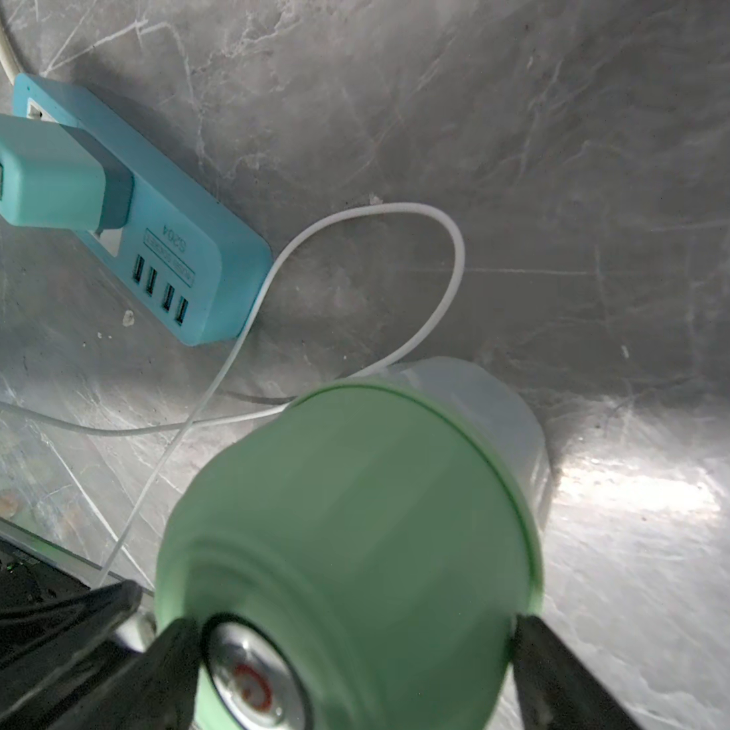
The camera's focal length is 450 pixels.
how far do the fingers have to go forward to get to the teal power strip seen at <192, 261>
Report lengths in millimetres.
127 mm.
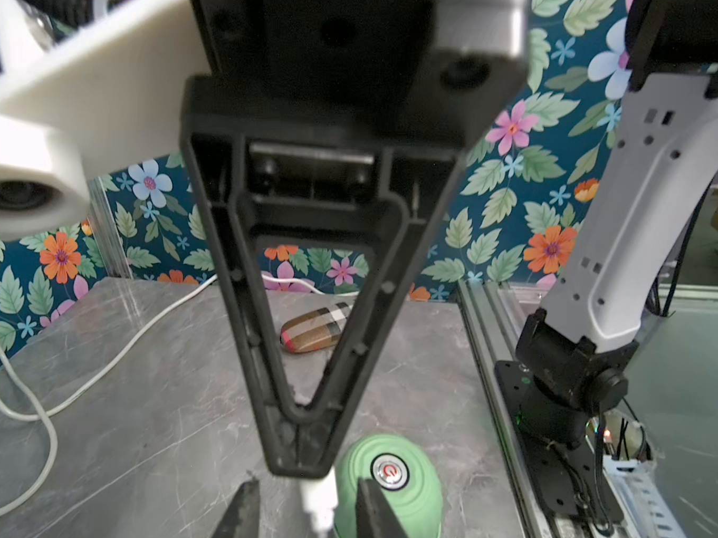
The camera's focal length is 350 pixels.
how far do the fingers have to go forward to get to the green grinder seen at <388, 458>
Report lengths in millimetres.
132 mm.
